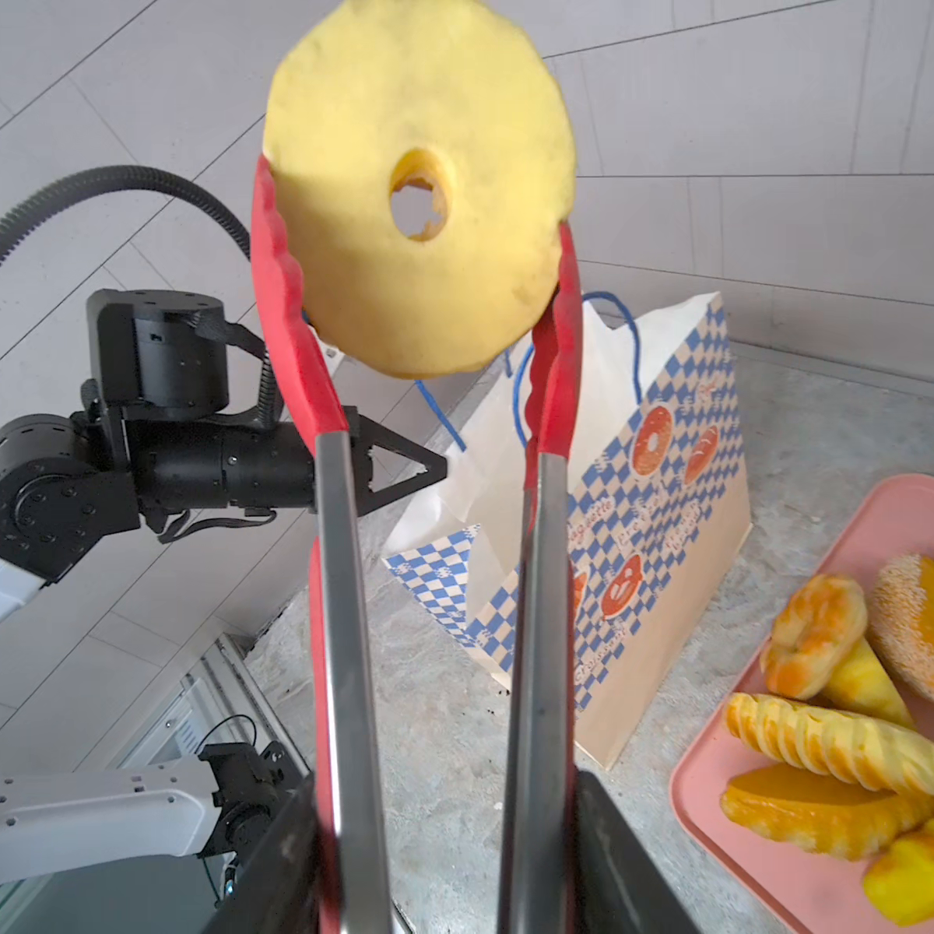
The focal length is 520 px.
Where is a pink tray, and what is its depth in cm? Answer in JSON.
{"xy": [918, 520], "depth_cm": 47.8}
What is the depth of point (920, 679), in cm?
38.7
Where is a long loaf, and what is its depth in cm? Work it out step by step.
Location: (851, 747)
Edge pixels: (837, 777), (856, 714)
Apparent size = √((856 − 837)² + (777 − 714)²) = 66 px
Actual size ≈ 4.3 cm
Depth = focal length × actual size ÷ apparent size = 520 × 4.3 ÷ 66 = 33.9 cm
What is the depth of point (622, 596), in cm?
41.3
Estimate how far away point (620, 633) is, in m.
0.43
